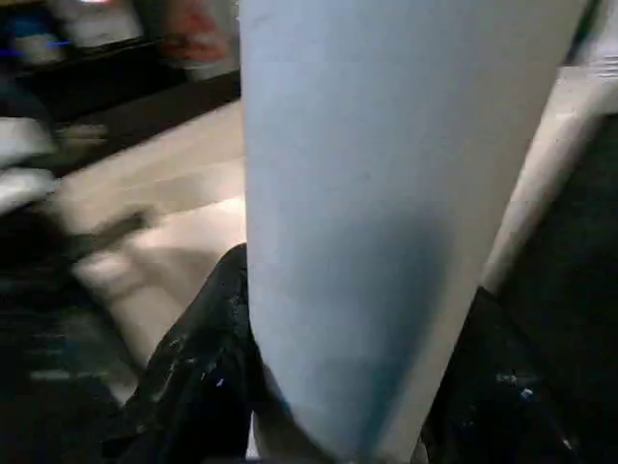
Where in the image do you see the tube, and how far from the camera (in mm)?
(387, 193), 46 mm

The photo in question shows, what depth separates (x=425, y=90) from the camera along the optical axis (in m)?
0.040

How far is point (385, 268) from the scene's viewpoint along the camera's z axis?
51 millimetres

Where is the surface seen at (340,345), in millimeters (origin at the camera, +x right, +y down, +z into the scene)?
(5, 17, 59)

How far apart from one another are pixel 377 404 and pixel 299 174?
43mm

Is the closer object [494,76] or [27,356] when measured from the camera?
[494,76]

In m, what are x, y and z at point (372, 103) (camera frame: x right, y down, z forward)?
(0.007, -0.015, 0.042)

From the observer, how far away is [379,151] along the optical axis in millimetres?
44

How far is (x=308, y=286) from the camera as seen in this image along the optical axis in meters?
0.056

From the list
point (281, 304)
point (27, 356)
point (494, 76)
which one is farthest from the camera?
point (27, 356)

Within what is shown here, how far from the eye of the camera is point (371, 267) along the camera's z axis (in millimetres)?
51

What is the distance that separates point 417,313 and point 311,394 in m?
0.025

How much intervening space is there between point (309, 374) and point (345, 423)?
1.4cm

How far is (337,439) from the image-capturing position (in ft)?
0.235

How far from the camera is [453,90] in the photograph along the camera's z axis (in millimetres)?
40

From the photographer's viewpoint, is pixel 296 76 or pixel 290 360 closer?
pixel 296 76

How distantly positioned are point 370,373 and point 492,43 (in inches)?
1.92

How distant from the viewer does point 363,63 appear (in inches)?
1.57
